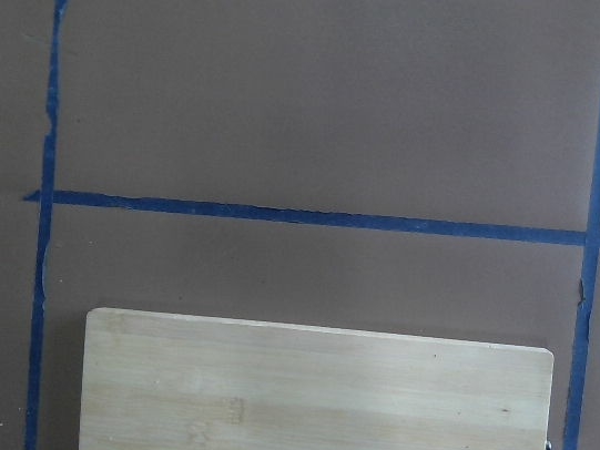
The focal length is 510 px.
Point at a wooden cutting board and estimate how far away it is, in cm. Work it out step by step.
Pixel: (240, 426)
Opposite edges: (81, 419), (543, 448)
Apparent size = √((543 − 81)² + (448 − 419)²) = 463 px
True size ≈ 33.0 cm
Depth = focal length × true size ÷ apparent size = 510 × 33.0 ÷ 463 = 36.3 cm
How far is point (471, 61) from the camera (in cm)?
36.4
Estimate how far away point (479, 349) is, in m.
0.357
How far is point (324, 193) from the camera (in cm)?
37.3
